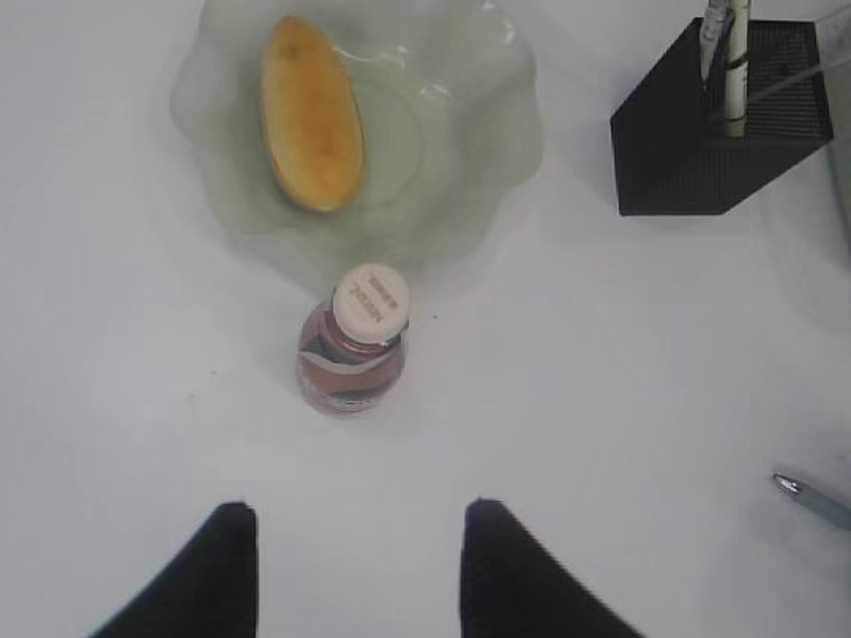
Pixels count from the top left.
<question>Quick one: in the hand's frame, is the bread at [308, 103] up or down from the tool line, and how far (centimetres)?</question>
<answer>5 centimeters up</answer>
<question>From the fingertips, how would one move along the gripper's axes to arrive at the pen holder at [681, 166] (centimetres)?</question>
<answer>19 centimeters to the right, 1 centimeter up, 35 centimeters forward</answer>
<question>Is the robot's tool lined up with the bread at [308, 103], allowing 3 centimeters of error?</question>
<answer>no</answer>
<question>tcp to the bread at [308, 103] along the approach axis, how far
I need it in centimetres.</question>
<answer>36 centimeters</answer>
